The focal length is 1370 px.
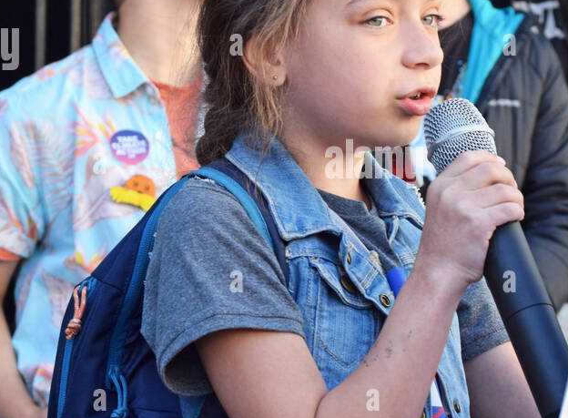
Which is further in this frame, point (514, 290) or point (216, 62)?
point (216, 62)

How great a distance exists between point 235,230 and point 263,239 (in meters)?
0.04

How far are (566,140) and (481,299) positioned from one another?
1484mm

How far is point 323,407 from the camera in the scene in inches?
64.7

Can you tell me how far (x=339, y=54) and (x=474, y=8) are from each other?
1.65 m

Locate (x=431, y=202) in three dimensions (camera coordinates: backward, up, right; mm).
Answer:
(-1724, 8, 186)

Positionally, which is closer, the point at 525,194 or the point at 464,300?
the point at 464,300

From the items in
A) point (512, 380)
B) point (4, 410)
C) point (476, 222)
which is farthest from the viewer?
point (4, 410)

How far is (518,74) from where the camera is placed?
3345 mm

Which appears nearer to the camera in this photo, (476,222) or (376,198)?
(476,222)

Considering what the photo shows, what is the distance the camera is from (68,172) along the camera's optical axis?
302 centimetres

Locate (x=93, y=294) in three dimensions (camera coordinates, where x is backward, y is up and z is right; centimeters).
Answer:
(-183, -11, -25)

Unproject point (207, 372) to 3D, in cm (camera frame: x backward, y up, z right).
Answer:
(-170, -20, -9)

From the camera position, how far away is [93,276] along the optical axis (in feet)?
6.12

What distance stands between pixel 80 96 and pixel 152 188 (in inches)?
11.0

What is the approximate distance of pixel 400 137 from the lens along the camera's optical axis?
184 cm

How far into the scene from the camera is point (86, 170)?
301 centimetres

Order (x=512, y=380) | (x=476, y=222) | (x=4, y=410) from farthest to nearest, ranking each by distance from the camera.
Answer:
(x=4, y=410) → (x=512, y=380) → (x=476, y=222)

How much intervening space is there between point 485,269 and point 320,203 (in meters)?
0.25

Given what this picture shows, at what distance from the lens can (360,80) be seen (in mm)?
1823

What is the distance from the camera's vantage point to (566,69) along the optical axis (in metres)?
3.93

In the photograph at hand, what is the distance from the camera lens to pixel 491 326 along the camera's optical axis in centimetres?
203

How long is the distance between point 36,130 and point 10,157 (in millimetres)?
82
